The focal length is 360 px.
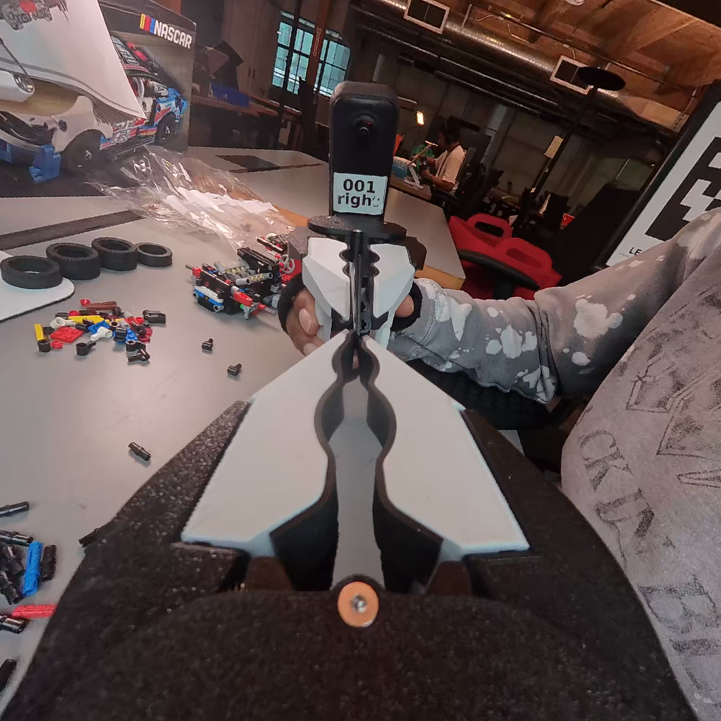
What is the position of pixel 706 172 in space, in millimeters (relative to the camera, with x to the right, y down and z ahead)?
(540, -292, 577)

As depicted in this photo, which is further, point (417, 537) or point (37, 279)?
point (37, 279)

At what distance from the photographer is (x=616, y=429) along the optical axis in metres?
0.267

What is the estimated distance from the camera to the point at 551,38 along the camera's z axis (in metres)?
5.193

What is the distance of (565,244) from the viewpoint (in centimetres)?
127.0

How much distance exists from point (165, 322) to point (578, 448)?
39.8cm

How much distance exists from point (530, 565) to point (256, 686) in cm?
4.5

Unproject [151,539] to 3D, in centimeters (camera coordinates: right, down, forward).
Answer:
(-3.7, 3.2, 6.2)

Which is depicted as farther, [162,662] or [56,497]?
[56,497]

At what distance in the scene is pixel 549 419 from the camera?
16.97 inches

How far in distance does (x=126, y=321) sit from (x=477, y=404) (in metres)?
0.358

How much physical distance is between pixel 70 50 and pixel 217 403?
0.314 metres

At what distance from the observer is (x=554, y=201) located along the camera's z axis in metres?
4.242

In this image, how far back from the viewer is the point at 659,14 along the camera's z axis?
162.13 inches

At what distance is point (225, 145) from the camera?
3.601 m

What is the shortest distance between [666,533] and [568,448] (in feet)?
0.380

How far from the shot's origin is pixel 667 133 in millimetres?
5109

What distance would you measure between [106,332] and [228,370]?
106 millimetres

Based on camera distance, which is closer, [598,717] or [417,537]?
[598,717]

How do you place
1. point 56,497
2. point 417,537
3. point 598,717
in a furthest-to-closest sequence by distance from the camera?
point 56,497
point 417,537
point 598,717

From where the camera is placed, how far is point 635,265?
1.149 ft

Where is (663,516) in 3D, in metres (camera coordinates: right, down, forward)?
(0.176, 0.092, 0.206)

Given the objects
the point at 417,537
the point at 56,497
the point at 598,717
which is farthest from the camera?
the point at 56,497
